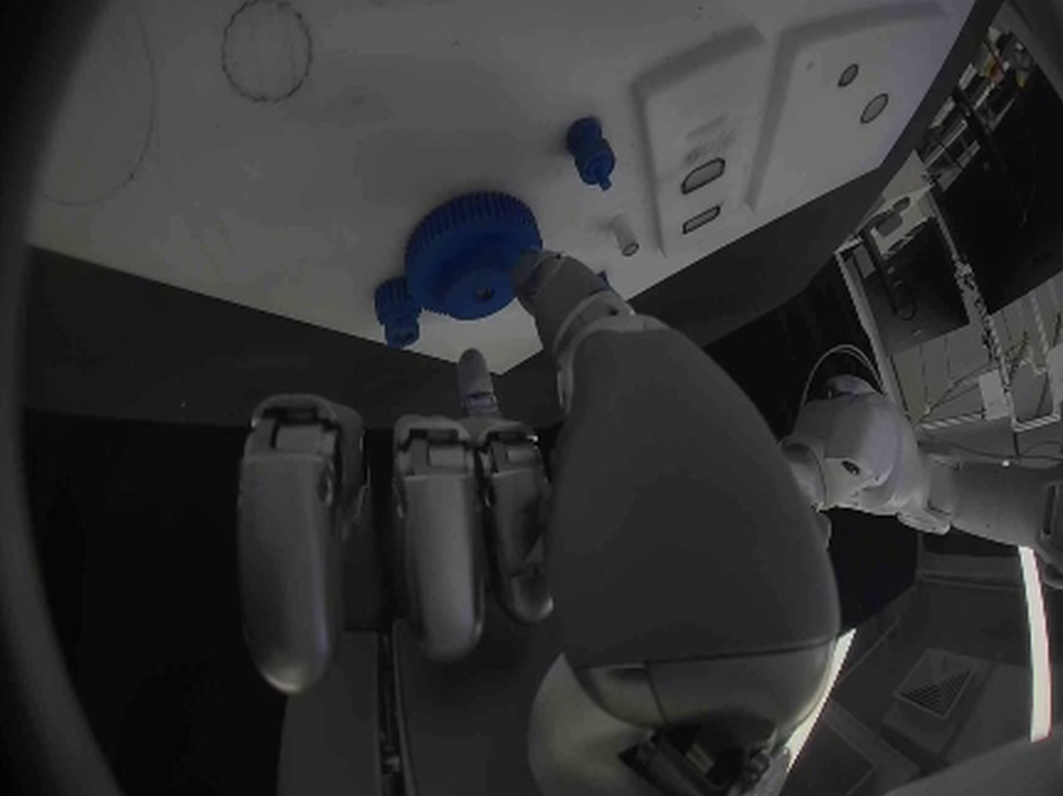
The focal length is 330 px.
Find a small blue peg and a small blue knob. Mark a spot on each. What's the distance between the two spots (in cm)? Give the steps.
Small blue peg: pixel (588, 154), depth ≈ 10.3 cm
Small blue knob: pixel (398, 311), depth ≈ 13.3 cm
Offset across the image ≈ 8.9 cm
Depth offset = 13.3 − 10.3 = 3.0 cm
Distance = √(offset across the image² + depth offset²) = √(8.9² + 3.0²) = 9.4 cm
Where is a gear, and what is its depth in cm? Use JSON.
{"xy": [472, 250], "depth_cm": 12.0}
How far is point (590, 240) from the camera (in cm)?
17.3
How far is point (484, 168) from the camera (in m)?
0.107
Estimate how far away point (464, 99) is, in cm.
8.2
